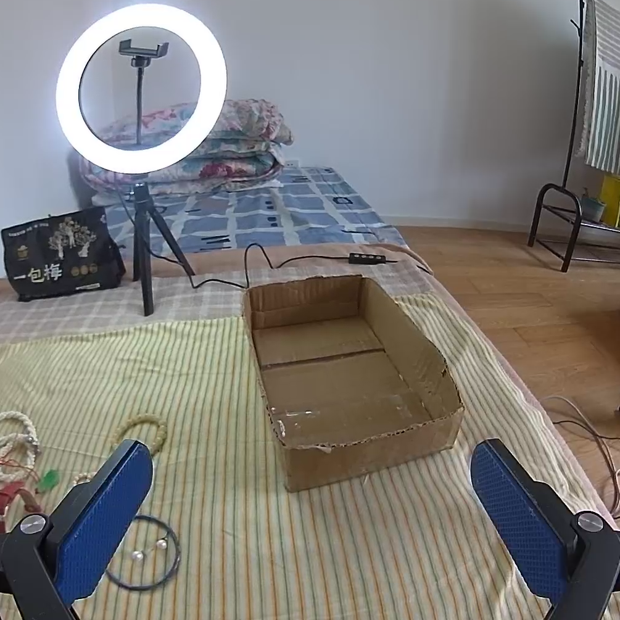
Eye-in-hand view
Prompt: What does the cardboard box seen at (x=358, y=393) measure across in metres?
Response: 0.189 m.

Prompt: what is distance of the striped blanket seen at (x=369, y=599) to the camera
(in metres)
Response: 0.224 m.

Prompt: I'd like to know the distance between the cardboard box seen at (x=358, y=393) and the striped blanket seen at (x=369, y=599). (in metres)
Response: 0.219 m.

